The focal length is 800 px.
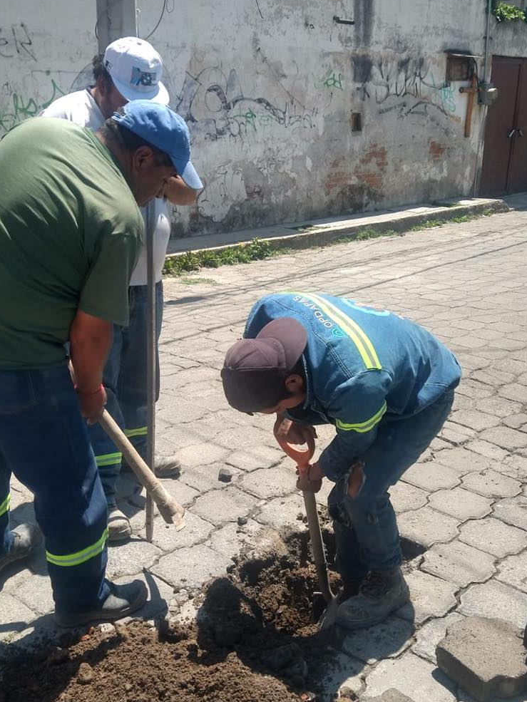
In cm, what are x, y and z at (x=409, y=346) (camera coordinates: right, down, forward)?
(51, -2, 278)

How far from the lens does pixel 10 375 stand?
2.51m

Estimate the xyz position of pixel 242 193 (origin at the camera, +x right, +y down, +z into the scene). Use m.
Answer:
(-0.31, -2.25, 11.56)

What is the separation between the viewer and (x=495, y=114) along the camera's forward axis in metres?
16.3

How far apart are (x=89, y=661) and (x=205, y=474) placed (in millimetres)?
1564

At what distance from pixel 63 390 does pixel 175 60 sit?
8.65 m

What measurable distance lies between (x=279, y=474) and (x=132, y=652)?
1618 millimetres

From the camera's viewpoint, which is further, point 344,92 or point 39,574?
point 344,92

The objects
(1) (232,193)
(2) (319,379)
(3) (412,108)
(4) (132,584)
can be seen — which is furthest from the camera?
(3) (412,108)

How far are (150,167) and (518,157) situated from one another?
629 inches

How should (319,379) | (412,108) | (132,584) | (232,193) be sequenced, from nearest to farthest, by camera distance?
(319,379), (132,584), (232,193), (412,108)

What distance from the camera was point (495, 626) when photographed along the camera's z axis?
2.79 meters

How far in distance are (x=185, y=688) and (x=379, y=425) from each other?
1.13 m

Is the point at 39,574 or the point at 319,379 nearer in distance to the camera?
the point at 319,379

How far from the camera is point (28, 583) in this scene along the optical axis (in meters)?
3.17

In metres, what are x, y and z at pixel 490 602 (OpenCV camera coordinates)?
(0.89, 0.99, 3.07)

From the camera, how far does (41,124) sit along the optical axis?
99.3 inches

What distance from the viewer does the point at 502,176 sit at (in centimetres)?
1689

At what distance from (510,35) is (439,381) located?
15154 millimetres

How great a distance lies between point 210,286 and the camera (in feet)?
28.5

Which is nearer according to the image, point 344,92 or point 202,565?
point 202,565

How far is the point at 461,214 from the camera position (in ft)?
46.8

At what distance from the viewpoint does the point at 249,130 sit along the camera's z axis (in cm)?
1142
